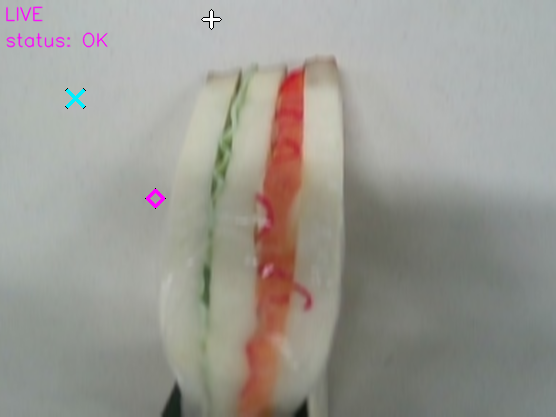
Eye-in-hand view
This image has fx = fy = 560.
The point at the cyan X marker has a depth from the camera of 0.201 meters.
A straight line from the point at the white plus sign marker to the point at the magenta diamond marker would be 0.067 meters long.
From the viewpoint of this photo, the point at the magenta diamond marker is 0.208 meters away.
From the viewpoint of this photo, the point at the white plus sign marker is 0.192 meters away.
